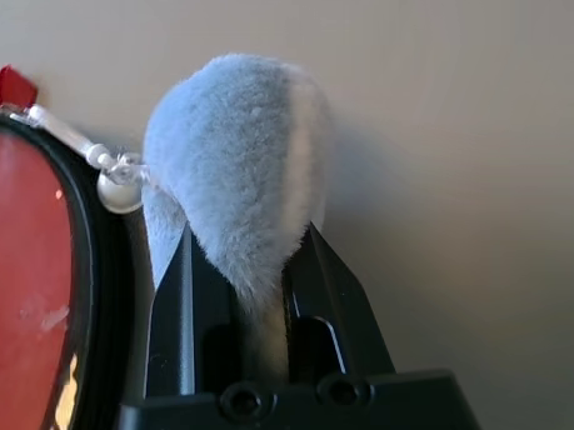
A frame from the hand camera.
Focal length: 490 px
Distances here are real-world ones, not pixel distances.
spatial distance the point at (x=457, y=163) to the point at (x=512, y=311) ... 0.056 m
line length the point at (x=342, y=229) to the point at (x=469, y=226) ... 0.045 m
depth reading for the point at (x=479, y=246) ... 0.182 m
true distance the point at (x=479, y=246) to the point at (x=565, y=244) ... 0.028 m
